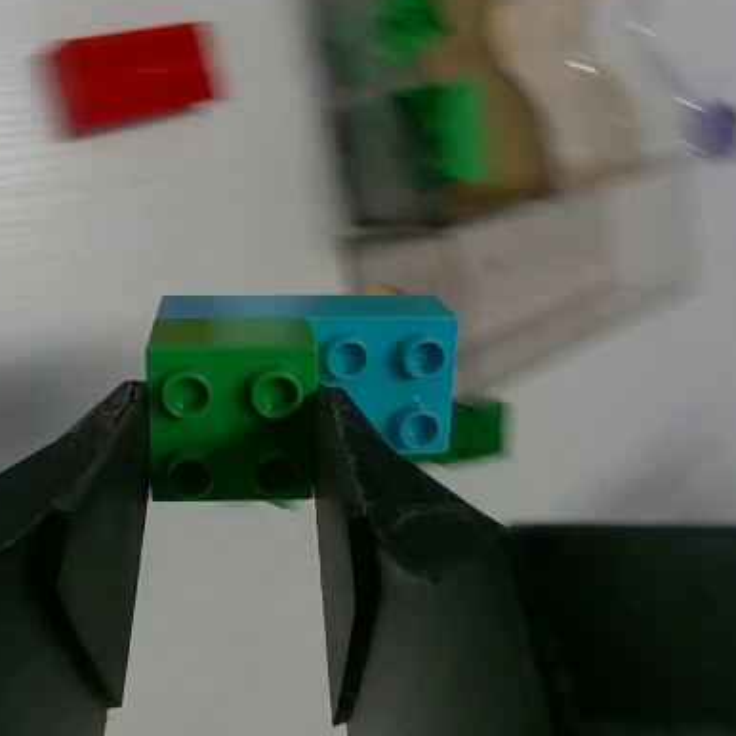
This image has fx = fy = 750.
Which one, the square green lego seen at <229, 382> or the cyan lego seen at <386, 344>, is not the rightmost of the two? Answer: The square green lego
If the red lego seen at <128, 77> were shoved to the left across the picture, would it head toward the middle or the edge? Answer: The edge
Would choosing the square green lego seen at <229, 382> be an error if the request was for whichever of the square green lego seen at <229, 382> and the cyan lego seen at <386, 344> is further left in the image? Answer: No
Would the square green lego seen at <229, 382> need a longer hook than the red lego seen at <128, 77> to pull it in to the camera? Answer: No
